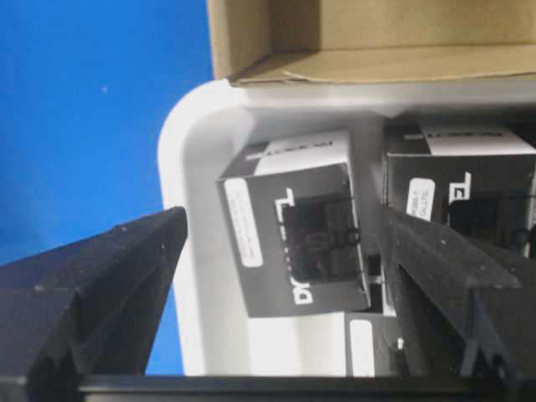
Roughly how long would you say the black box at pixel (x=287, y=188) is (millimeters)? Approximately 72 millimeters
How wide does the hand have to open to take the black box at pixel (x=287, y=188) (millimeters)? Approximately 48 millimeters
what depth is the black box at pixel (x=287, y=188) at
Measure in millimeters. Approximately 195 millimeters
